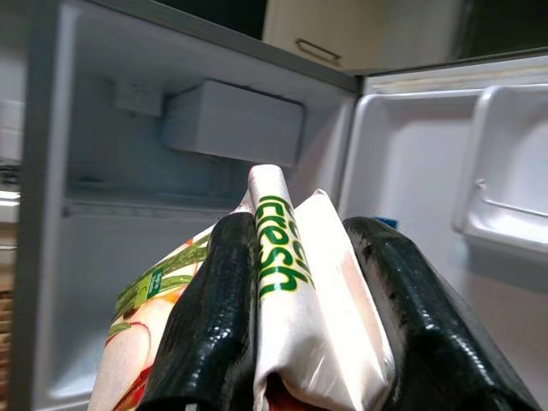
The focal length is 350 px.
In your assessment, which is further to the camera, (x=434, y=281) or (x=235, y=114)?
(x=235, y=114)

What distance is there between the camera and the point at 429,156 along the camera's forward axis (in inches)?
15.04

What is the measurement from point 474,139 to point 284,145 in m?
0.312

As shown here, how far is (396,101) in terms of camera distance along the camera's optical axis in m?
0.420

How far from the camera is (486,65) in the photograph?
0.345m

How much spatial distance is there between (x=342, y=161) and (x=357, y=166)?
0.215 ft

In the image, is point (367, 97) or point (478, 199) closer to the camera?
point (478, 199)

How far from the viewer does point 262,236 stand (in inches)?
3.17

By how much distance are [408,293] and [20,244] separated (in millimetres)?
386

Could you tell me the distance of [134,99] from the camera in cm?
61.1

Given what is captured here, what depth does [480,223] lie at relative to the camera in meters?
0.300

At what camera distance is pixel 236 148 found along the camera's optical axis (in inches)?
20.74

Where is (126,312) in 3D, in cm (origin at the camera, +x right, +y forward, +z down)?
(-5.2, 12.0, 3.9)

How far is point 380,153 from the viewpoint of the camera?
1.408 ft

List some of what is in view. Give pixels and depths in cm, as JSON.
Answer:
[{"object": "freezer box", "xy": [230, 120], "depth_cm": 51.0}, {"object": "white carton", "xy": [291, 282], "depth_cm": 6.8}]

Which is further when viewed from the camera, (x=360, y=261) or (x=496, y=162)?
(x=496, y=162)

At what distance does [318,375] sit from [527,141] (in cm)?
34.1

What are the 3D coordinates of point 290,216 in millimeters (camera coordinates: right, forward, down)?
(4, 92, 4)
